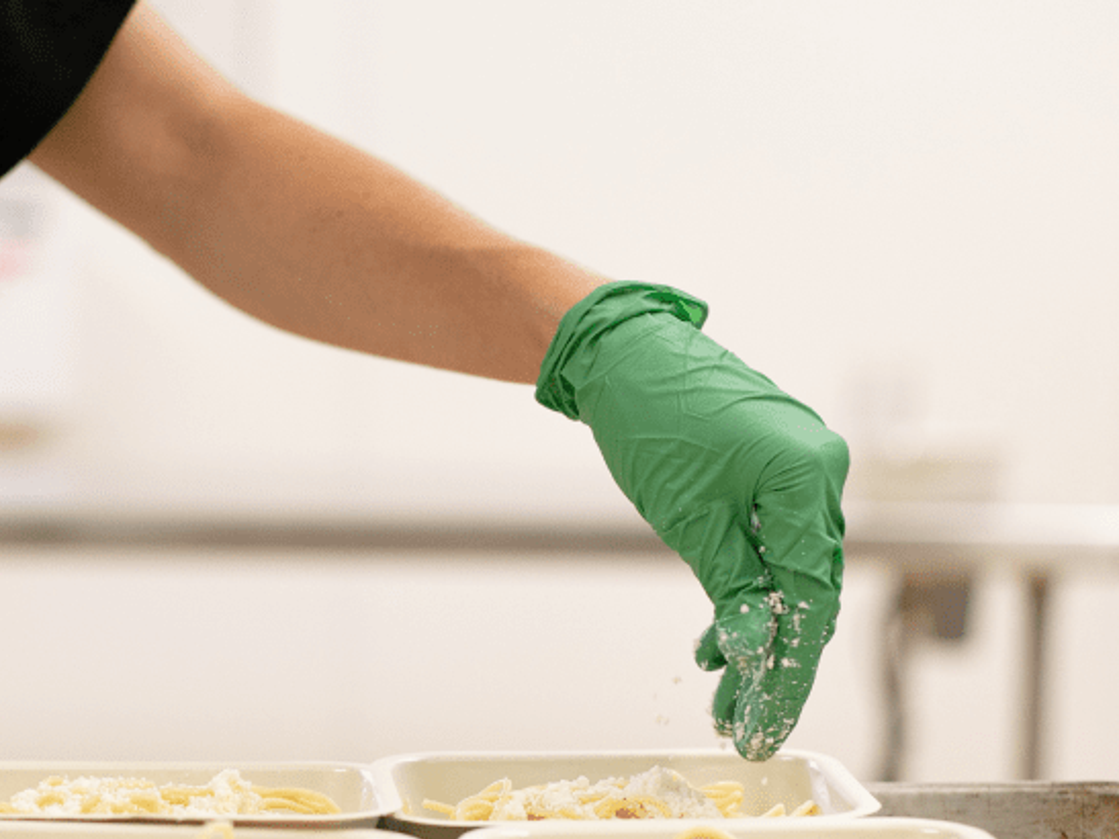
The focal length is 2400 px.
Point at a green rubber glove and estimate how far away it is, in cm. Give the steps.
Position in the image: (714, 490)
Opposite edges: (616, 285), (809, 694)
Apparent span = sqrt((809 - 616)**2 + (694 - 285)**2) = 452 px
True span ~ 17.7 cm
Distance from the camera = focal length * true span / apparent span = 2400 * 17.7 / 452 = 94.0 cm
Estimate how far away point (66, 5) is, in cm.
103.9
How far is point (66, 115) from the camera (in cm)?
108.2
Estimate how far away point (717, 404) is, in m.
0.94
